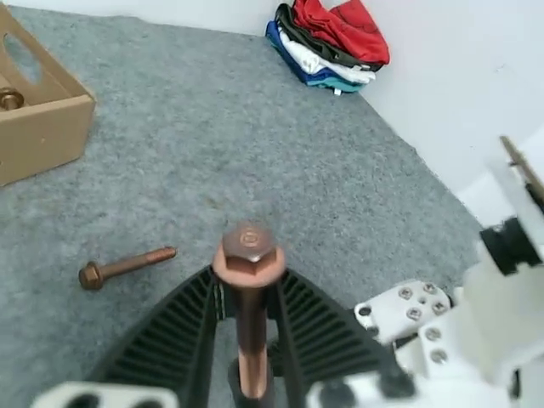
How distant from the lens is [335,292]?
1.263ft

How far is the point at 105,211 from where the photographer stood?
317 mm

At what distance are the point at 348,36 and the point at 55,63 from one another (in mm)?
492

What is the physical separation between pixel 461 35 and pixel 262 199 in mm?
434

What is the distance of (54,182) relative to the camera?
0.312 metres

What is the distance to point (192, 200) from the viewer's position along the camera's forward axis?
370mm

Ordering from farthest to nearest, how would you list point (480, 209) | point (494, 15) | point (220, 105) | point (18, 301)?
point (480, 209)
point (494, 15)
point (220, 105)
point (18, 301)

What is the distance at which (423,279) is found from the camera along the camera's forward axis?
471mm

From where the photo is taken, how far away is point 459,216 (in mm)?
619

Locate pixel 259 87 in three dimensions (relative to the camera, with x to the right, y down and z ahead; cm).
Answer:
(-1.6, -17.4, 57.0)

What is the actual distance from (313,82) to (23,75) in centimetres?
43.4

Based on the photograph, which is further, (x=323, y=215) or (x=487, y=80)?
(x=487, y=80)

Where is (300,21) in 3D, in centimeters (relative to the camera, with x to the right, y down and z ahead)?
(5.0, -30.6, 64.4)

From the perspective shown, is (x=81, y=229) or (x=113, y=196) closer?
(x=81, y=229)

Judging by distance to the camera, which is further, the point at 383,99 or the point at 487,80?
the point at 383,99

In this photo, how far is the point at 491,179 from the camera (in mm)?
615

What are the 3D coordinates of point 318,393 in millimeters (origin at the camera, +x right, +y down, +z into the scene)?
(9, 37, 76)

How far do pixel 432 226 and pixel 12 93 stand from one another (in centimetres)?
52.5

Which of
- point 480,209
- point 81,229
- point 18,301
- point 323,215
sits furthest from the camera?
point 480,209

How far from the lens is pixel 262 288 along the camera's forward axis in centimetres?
10.5

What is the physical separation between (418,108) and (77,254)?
1.934ft

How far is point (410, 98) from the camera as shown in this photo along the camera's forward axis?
67.3cm

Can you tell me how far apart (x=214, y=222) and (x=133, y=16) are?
338mm
